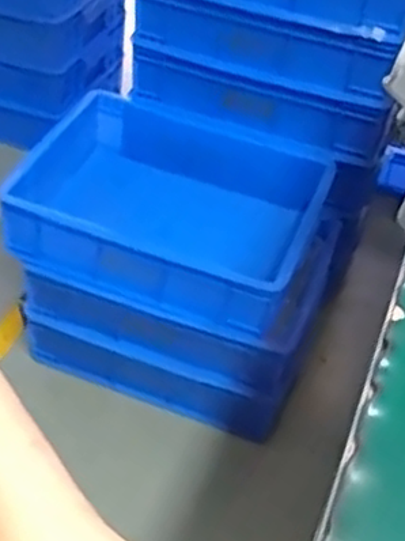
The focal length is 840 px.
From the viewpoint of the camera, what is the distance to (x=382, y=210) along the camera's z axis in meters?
1.719

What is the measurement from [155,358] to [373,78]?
0.497m

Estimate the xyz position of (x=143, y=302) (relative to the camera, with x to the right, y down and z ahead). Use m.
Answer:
(-0.081, 0.043, 1.149)

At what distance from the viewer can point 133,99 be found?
1.295m

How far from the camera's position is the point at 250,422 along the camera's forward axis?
47.15 inches

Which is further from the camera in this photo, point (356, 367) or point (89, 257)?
point (356, 367)

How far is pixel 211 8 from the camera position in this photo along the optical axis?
117.4 cm

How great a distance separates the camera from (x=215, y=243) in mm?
1142

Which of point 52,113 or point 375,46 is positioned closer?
point 375,46

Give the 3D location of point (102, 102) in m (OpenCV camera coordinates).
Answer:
(-0.156, -0.262, 1.294)

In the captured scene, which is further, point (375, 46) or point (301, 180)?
point (301, 180)

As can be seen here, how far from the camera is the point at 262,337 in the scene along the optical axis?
3.574ft

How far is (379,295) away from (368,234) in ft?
0.869

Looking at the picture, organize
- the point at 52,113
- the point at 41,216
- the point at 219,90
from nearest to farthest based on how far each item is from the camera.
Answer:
the point at 41,216 → the point at 219,90 → the point at 52,113

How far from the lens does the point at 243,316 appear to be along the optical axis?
42.74 inches

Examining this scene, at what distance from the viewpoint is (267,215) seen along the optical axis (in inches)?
49.37

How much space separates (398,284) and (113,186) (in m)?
0.826

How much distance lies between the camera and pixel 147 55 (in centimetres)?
124.7

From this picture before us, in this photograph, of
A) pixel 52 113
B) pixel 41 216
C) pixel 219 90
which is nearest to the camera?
pixel 41 216

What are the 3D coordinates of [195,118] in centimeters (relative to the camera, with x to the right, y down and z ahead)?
(-1.2, -23.3, 127.8)

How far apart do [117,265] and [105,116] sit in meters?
0.293

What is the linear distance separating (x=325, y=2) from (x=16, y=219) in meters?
0.503

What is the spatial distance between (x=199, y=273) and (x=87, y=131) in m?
0.339
